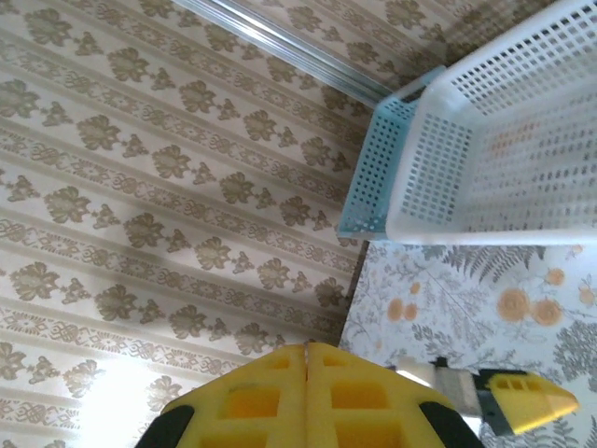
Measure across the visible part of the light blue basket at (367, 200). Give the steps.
Real size ~ 29.9 cm
Edges: (358, 238), (411, 82)
Size in the image = sqrt((411 - 358)**2 + (238 - 82)**2) = 165 px
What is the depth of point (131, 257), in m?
0.675
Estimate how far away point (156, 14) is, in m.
0.694
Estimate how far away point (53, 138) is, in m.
0.633
